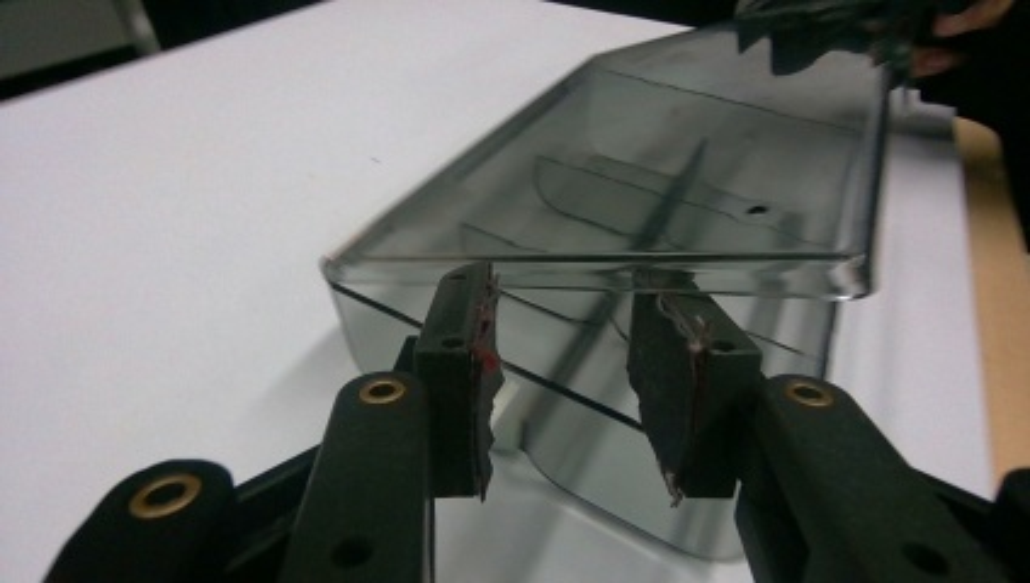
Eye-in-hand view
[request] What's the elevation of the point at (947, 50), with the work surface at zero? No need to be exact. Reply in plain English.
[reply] Its height is 6 cm.
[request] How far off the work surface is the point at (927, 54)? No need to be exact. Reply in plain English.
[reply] Its height is 5 cm.
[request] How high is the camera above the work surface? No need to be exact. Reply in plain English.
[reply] It's 14 cm up.
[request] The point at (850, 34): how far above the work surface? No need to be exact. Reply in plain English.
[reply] Its height is 7 cm.
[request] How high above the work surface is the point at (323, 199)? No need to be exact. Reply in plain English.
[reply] Its height is 0 cm.
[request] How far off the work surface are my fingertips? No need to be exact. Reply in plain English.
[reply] I'd estimate 6 cm.
